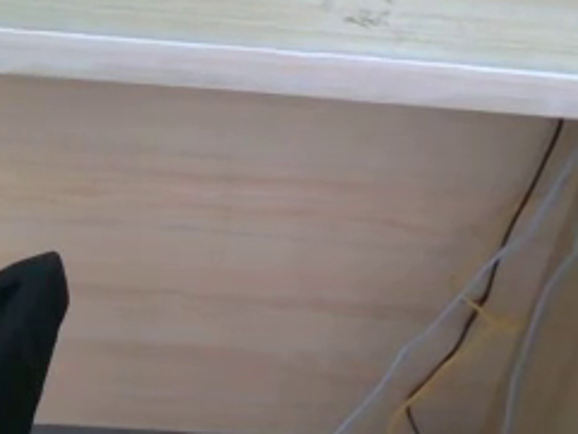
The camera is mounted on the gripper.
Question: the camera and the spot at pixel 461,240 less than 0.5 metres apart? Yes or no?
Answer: No

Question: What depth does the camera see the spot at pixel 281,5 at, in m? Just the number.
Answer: 0.332

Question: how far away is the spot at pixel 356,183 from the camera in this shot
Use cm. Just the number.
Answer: 94.1

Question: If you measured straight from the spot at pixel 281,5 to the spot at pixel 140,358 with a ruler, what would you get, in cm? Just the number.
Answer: 90.4

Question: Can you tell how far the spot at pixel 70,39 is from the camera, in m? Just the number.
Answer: 0.298

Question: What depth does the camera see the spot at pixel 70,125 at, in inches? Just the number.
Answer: 35.8

